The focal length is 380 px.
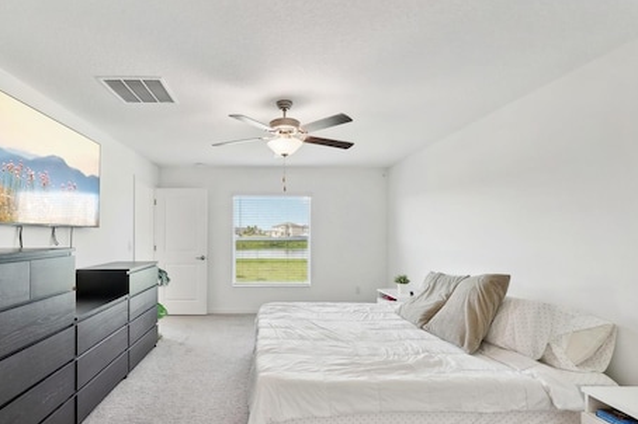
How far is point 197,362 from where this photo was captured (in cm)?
361

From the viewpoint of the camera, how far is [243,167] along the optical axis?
613 centimetres

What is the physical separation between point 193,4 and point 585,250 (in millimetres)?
2759

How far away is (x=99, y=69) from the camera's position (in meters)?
2.46

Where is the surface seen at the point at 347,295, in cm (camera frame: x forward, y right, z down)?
(637, 44, 141)

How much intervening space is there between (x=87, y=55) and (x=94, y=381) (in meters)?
2.26

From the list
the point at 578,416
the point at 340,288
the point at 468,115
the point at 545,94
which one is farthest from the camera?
the point at 340,288

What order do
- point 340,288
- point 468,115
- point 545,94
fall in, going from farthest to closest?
point 340,288, point 468,115, point 545,94

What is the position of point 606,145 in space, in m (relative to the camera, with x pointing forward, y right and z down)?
(2.61, 1.72, -0.39)

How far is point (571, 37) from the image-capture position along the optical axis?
2.39 m

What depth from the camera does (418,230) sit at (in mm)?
5289

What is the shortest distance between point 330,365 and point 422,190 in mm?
3416

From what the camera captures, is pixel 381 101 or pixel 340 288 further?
pixel 340 288

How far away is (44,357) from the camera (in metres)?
1.93

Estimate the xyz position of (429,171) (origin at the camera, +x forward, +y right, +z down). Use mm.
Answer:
(4983, 1319, -473)

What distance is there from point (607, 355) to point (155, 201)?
5516 mm

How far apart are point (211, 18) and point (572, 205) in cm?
257

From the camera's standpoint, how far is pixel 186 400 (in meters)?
2.78

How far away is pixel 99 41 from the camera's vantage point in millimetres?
2113

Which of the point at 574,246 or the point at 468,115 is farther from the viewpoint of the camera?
the point at 468,115

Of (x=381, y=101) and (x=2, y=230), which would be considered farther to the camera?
(x=381, y=101)

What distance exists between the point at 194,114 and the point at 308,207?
3.25m

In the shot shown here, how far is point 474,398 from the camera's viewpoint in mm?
2091
